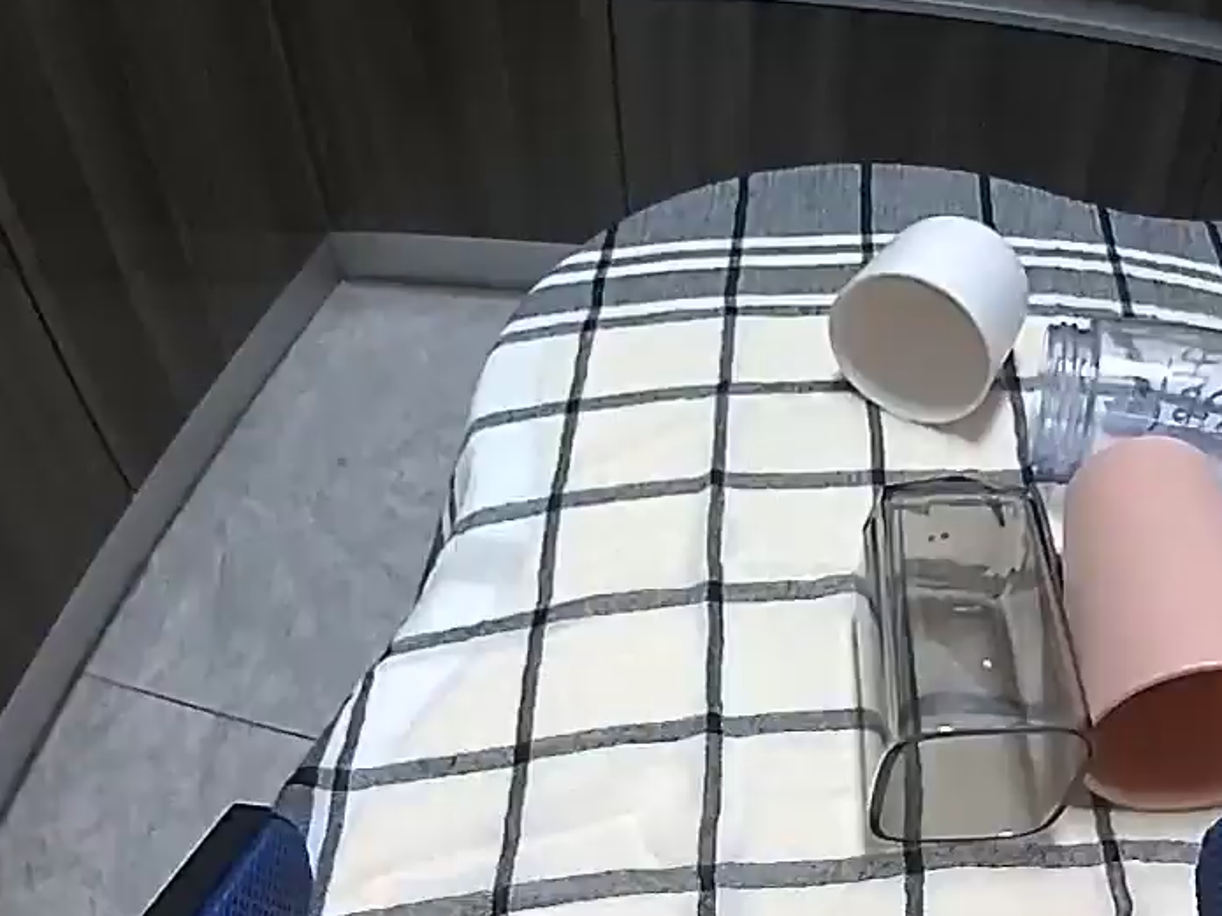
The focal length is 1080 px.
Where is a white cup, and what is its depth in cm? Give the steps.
Location: (918, 334)
Edge pixels: (864, 393), (1009, 248)
Size in the image = √((1009 − 864)² + (393 − 248)²) = 205 px
Physical size ≈ 8.3 cm
Distance from the camera = focal length × physical size / size in the image = 1080 × 8.3 / 205 = 43.7 cm
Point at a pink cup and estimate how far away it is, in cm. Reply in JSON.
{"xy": [1182, 595], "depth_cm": 29.1}
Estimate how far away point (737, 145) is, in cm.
106.3
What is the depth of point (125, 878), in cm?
78.6
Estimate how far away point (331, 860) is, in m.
0.304
